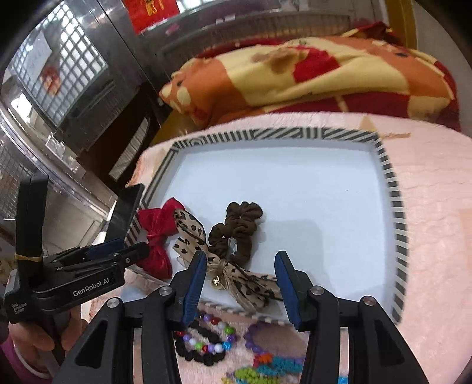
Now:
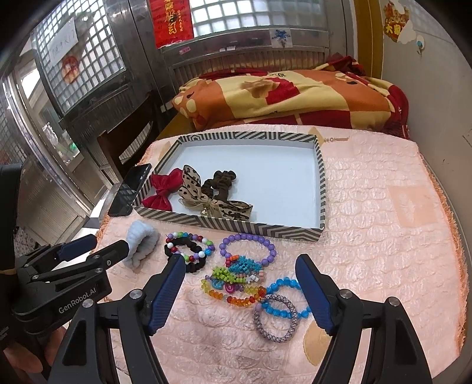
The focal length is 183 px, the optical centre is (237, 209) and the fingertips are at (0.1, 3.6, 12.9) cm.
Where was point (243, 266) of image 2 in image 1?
[279, 370]
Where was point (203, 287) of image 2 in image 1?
out of view
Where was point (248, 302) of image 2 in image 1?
out of view
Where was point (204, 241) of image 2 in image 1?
[222, 327]
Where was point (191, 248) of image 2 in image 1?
[203, 336]
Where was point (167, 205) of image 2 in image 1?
[164, 260]
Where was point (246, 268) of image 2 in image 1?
[283, 373]
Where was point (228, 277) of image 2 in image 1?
[256, 381]
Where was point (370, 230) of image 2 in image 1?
[439, 289]
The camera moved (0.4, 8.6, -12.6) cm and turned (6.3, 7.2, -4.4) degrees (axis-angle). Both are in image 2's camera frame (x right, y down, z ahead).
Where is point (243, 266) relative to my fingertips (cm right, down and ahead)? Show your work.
In image 1: (279, 370)
Lens distortion: too large to triangulate
Estimated depth ≈ 22.7 cm
Right of the camera ≈ 0.8 cm
Down from the camera ≈ 7.4 cm
From the fingertips = (right, down, depth) - fingertips = (0.8, 7.4, 22.7) - (0.1, 3.6, 12.9) = (0.7, 3.8, 9.8) cm
Would closing now pinch that exact spot? no
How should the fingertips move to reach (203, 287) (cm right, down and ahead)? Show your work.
In image 1: out of view, so can't triangulate
Estimated depth ≈ 22.1 cm
Right of the camera ≈ -4.5 cm
Down from the camera ≈ 10.3 cm
From the fingertips = (right, down, depth) - fingertips = (-4.5, 10.3, 22.1) - (0.1, 3.6, 12.9) = (-4.6, 6.7, 9.2) cm
Would closing now pinch that exact spot? no
